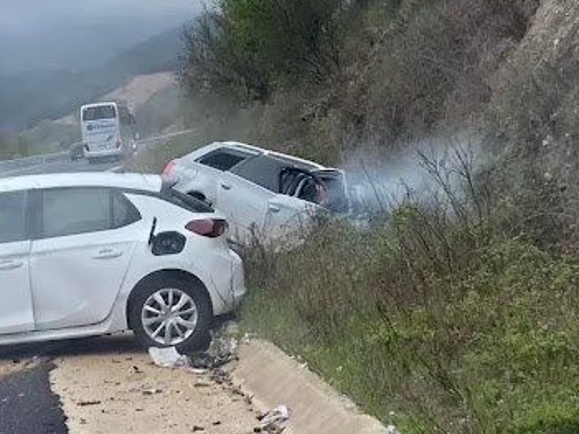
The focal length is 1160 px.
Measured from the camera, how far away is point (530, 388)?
6761mm

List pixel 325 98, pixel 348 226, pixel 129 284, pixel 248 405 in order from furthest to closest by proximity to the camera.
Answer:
pixel 325 98 > pixel 348 226 > pixel 129 284 > pixel 248 405

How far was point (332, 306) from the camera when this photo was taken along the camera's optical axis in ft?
32.1

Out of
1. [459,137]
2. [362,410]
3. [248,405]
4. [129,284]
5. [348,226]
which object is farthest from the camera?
[459,137]

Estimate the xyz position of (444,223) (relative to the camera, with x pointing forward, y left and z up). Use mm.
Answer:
(10700, -1415, -62)

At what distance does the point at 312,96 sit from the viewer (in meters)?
27.8

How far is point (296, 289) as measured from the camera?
10.8 metres

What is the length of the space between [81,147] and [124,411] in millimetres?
49171

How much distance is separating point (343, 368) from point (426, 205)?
396 cm

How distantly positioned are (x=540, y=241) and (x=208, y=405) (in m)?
3.54

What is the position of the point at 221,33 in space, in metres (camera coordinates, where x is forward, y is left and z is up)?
(35.88, 2.09, 5.64)

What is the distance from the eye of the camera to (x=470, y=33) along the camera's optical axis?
18060 millimetres

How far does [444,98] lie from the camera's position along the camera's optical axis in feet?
59.1

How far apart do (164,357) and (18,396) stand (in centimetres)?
165

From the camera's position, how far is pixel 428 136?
17.6m

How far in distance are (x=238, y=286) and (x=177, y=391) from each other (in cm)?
199

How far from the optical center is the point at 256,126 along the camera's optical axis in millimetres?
31523

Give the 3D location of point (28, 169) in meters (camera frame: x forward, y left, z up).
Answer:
(52.95, 11.99, 2.21)

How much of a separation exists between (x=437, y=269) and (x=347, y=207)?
16.5 feet

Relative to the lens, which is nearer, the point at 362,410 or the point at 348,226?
the point at 362,410

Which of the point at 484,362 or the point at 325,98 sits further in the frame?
the point at 325,98

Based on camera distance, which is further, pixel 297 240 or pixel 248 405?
pixel 297 240

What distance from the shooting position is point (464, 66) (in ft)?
57.1
